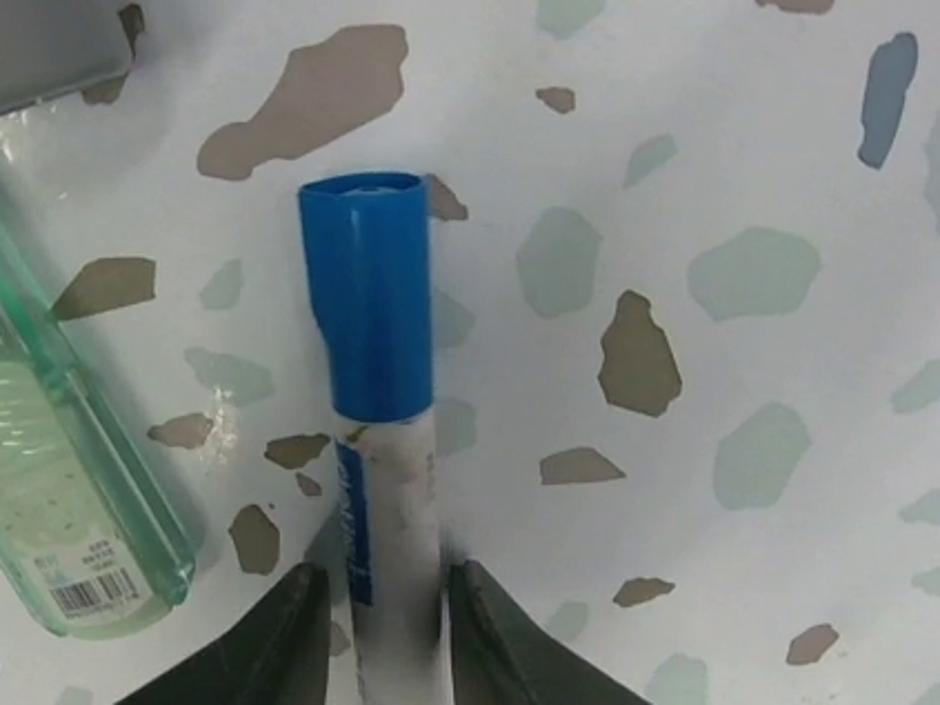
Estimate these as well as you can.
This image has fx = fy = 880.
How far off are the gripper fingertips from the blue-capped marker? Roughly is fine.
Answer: 0.07m
